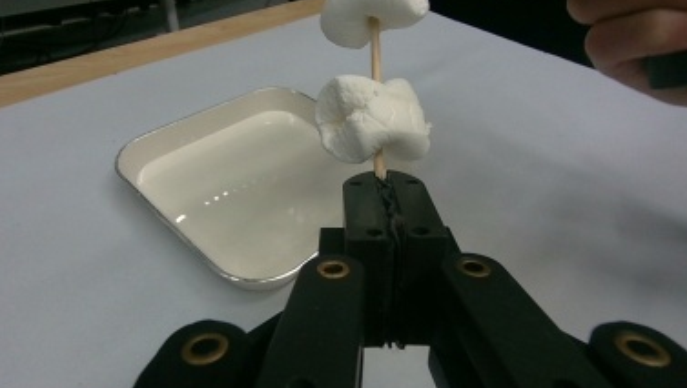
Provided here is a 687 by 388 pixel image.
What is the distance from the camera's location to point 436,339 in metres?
0.079

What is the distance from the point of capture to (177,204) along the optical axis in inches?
9.56

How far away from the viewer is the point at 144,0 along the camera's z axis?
1831 millimetres

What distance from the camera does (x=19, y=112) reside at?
11.79 inches

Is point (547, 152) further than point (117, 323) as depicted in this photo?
Yes

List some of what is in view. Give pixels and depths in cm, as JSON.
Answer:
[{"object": "tray", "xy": [175, 139], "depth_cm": 27.7}]

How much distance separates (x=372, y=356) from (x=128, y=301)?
0.404ft

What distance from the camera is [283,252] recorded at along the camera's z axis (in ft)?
0.734

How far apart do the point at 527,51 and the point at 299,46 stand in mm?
274

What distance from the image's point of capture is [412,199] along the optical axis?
9.3cm

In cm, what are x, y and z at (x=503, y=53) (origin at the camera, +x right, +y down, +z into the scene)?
(18.9, -16.6, 46.5)

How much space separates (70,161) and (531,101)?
395 millimetres

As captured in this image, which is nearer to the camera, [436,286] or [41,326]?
[436,286]

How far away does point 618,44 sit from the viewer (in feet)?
0.477

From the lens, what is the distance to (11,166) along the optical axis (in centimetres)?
25.6

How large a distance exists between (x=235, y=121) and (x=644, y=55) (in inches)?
9.97

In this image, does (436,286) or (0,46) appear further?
(0,46)

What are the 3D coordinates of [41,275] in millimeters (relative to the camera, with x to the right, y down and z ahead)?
(-155, 42, 201)
